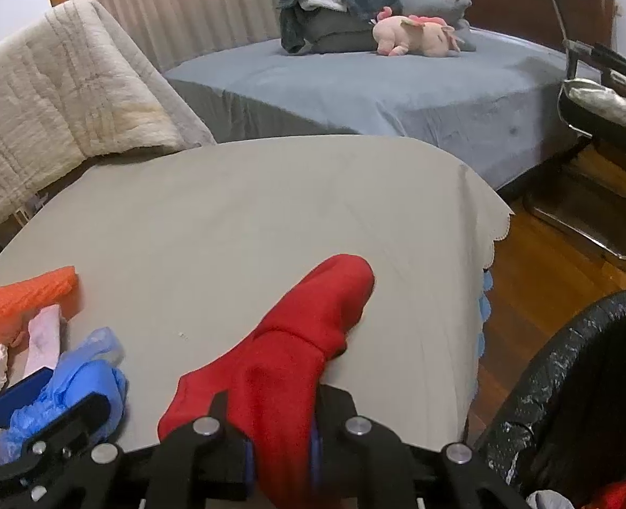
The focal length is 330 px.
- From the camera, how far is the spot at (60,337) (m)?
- 0.193 m
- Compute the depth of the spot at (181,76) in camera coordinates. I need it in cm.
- 134.7 cm
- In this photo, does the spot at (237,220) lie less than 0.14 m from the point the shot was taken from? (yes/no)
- No
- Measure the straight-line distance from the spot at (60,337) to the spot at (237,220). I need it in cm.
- 17.3 cm
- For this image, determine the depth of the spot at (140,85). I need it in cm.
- 35.4 cm
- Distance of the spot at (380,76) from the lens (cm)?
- 67.9 cm
